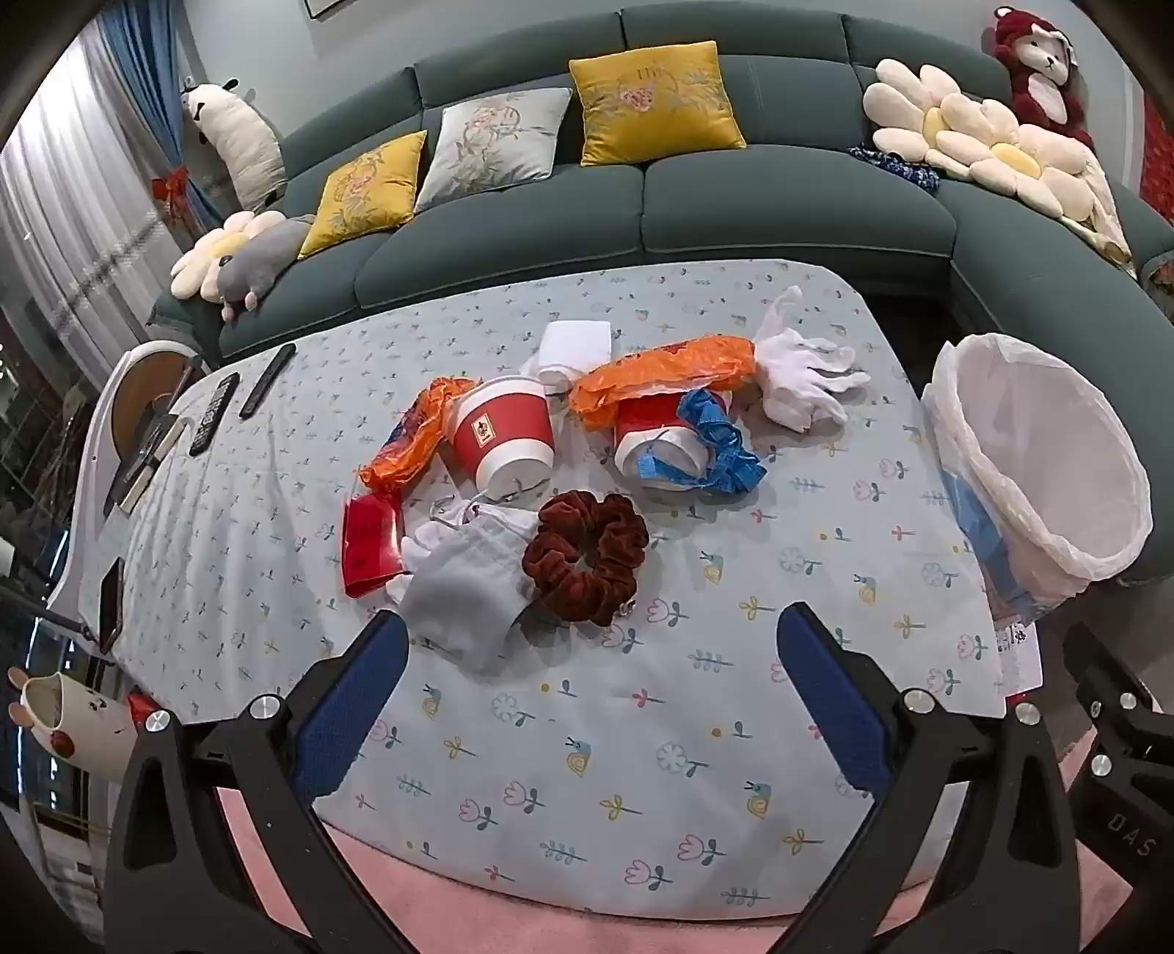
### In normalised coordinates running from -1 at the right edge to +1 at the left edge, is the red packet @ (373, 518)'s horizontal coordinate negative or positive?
Positive

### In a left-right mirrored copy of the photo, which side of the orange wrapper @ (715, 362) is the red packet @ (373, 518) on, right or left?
Right

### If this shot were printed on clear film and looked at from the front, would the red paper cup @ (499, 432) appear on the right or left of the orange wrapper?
Left

